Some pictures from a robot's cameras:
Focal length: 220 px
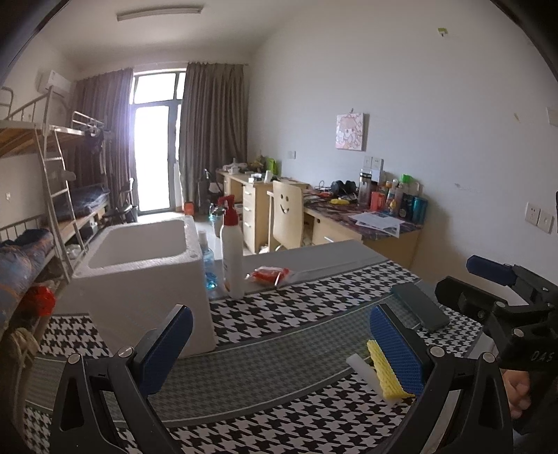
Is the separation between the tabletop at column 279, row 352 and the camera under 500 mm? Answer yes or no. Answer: Yes
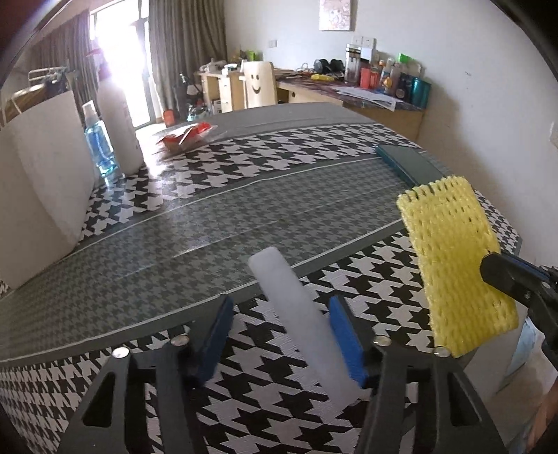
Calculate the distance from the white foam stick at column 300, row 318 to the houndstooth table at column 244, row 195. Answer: 123 mm
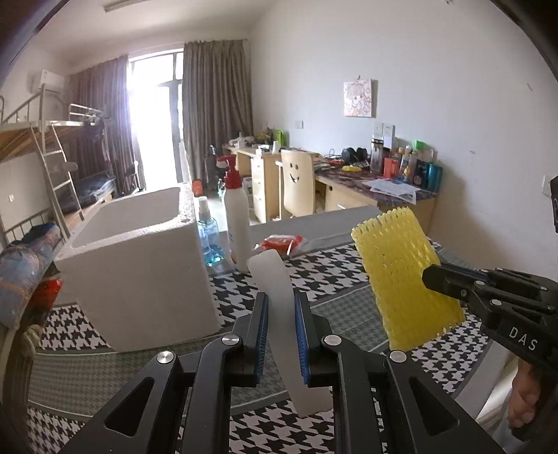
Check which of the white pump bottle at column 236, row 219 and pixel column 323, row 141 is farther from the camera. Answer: Pixel column 323, row 141
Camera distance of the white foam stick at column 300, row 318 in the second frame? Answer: 114 mm
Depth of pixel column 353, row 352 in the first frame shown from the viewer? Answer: 293 mm
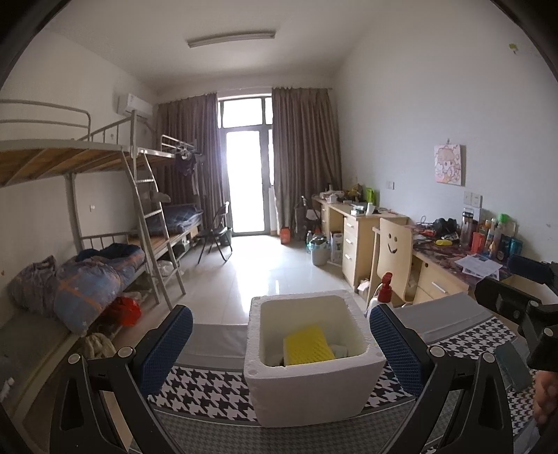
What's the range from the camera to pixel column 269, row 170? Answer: 3647 mm
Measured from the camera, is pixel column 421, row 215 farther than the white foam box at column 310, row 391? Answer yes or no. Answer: Yes
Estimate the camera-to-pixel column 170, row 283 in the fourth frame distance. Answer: 2194 mm
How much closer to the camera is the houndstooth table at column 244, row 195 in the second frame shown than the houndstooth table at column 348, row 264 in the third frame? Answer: 196 mm
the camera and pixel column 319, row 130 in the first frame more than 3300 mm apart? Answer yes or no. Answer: No
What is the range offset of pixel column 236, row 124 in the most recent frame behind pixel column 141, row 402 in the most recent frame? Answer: 3332 mm
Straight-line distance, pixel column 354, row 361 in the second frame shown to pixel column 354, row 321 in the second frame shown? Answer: 20 mm
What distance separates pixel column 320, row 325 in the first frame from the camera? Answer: 353 mm
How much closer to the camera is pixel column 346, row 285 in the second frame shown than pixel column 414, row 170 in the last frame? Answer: 1438 mm
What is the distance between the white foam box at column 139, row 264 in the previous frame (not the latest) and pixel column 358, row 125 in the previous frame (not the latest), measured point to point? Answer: 1620 mm
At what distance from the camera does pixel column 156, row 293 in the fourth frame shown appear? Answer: 1804 mm
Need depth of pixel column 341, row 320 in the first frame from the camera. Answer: 363 mm
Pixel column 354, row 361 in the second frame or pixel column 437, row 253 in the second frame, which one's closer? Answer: Pixel column 354, row 361 in the second frame
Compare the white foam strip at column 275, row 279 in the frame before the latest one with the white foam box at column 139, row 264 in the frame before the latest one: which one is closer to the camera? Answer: The white foam strip
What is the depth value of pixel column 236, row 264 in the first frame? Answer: 379 mm
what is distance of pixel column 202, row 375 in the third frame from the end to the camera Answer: 61 mm
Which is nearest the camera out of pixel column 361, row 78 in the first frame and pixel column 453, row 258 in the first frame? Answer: Pixel column 453, row 258 in the first frame
